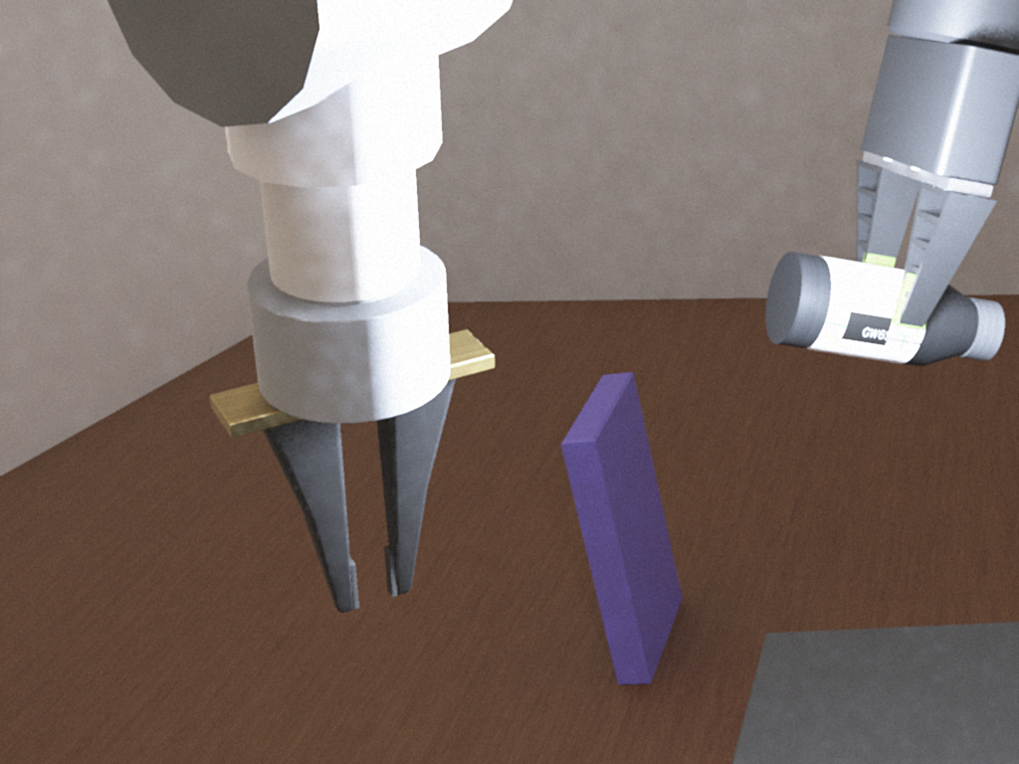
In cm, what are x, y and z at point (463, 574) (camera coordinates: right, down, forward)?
(-8.2, 34.2, 272.7)

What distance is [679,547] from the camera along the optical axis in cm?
263.3

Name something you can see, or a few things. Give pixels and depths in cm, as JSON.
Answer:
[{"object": "bottle", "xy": [866, 311], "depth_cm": 72.6}]

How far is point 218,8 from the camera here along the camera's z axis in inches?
17.88

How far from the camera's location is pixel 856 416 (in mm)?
2973

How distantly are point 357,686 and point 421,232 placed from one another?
6.765 ft

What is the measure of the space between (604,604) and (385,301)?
5.688ft

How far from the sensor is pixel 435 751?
2.218 meters

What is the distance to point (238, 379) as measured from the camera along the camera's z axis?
4.118 metres

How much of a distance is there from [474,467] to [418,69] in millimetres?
2699

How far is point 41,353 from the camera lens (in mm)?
3912

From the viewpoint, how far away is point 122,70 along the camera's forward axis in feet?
13.454

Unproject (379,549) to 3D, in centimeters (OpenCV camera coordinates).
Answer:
(-24.6, 31.8, 290.5)

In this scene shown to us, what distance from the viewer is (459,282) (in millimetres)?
4292

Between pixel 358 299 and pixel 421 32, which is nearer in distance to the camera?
pixel 421 32

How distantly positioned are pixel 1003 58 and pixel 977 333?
5.46 inches

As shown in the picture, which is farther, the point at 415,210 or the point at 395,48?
the point at 415,210

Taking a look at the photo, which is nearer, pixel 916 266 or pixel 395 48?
pixel 395 48
